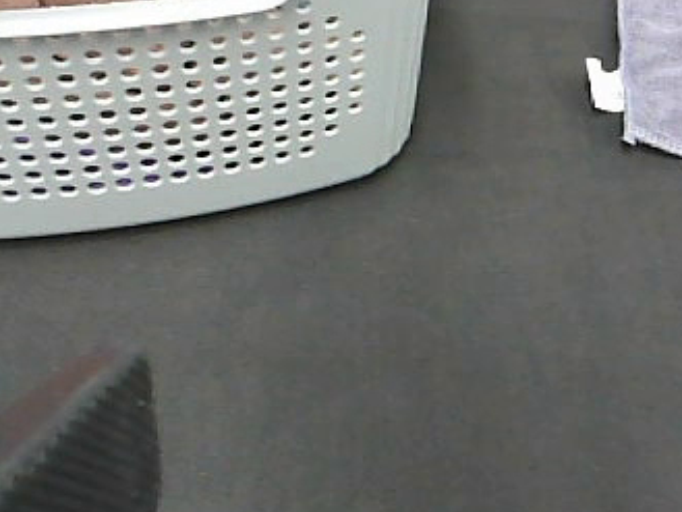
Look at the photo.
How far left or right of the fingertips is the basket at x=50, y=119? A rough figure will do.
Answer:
I'd say 155 millimeters to the left.
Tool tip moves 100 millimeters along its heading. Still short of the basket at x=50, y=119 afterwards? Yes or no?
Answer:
yes
